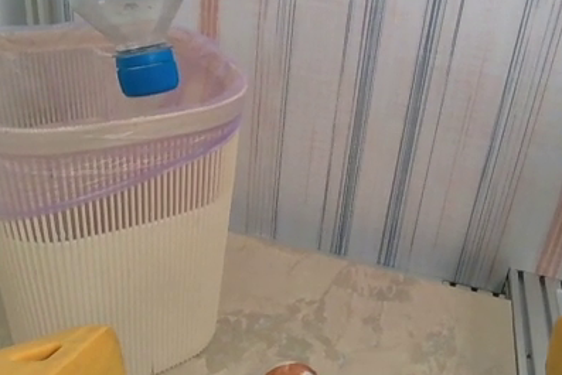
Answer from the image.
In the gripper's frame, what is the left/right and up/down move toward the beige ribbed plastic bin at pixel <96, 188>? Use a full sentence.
The in-plane displacement from the gripper axis to the beige ribbed plastic bin at pixel <96, 188> amounts to 18.7 cm to the left and 15.6 cm down.
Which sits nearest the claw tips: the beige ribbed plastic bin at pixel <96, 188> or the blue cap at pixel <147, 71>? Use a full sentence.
Of the beige ribbed plastic bin at pixel <96, 188> and the blue cap at pixel <147, 71>, the one closer to the gripper's fingertips is the blue cap.
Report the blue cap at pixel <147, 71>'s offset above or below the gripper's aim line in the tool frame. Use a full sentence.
In the tool frame, the vertical correction needed to align with the blue cap at pixel <147, 71> is 2.1 cm down.
